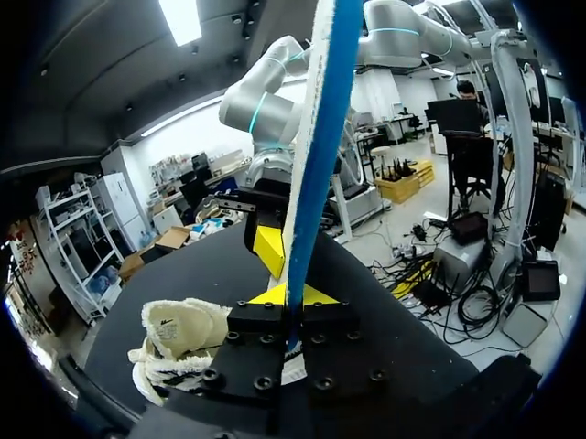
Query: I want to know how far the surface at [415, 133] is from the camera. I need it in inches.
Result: About 199.9 in
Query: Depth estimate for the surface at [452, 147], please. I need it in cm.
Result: About 102.0 cm
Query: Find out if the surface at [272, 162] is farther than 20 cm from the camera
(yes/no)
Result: Yes
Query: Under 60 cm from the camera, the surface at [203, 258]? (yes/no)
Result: Yes
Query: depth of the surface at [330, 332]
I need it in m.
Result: About 0.071 m
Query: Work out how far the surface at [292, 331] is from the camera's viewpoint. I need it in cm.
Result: About 9.3 cm
